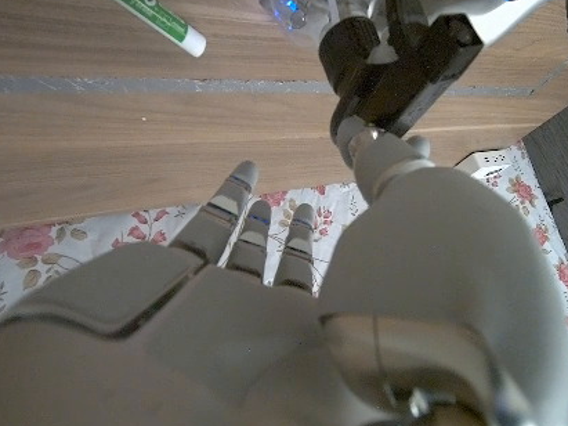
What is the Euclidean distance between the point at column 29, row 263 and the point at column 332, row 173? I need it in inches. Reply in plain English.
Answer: distance from the point at column 29, row 263 to the point at column 332, row 173 is roughly 19.3 inches
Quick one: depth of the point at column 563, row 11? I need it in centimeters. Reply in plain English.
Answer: In this image, the depth of the point at column 563, row 11 is roughly 36.9 centimeters.
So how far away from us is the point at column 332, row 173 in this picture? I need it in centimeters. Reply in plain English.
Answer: In this image, the depth of the point at column 332, row 173 is roughly 60.8 centimeters.
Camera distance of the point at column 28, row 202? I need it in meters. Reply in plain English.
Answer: The estimated depth of the point at column 28, row 202 from the camera is 0.428 meters.
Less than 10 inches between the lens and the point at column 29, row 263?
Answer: no
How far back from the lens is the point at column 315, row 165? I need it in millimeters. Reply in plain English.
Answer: From the viewpoint of this photo, the point at column 315, row 165 is 557 millimeters away.
